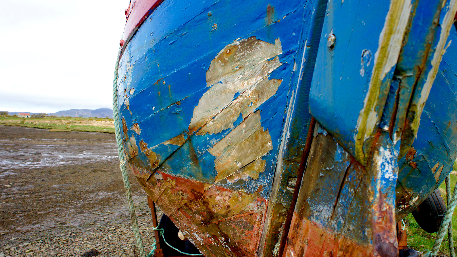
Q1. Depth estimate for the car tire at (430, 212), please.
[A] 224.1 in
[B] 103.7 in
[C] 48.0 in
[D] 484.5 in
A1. B

